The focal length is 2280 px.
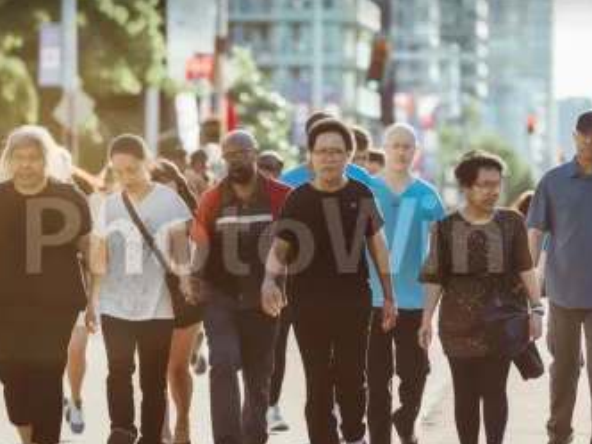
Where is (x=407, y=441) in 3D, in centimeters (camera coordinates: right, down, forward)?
(59, 117, 1213)

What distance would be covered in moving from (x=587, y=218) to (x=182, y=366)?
2.41 metres

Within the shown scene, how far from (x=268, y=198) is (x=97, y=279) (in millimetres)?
995

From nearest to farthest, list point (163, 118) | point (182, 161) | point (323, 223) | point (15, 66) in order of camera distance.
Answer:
point (323, 223) < point (182, 161) < point (15, 66) < point (163, 118)

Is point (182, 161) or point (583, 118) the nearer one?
point (583, 118)

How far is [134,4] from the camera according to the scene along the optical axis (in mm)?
42361

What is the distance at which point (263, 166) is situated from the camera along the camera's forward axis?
1556cm

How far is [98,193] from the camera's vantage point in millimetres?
13510

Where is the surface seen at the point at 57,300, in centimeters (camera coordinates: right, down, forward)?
(-117, 39, 1120)

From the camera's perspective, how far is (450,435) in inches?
539

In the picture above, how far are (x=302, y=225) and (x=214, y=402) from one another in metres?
1.27

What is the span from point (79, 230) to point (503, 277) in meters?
2.15

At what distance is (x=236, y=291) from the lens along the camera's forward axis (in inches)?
469

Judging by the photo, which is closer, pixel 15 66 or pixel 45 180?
pixel 45 180

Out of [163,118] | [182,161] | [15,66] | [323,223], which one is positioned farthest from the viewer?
[163,118]

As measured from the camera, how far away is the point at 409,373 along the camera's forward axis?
40.0 feet

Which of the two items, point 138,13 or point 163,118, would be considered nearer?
point 138,13

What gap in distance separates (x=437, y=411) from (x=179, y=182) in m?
3.12

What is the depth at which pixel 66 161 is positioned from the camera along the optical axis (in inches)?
454

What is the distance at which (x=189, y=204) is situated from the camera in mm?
13681

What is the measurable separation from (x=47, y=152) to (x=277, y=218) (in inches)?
49.0

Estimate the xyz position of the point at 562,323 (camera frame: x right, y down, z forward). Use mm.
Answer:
(1433, 546, 12284)

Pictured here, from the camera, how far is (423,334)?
38.9ft
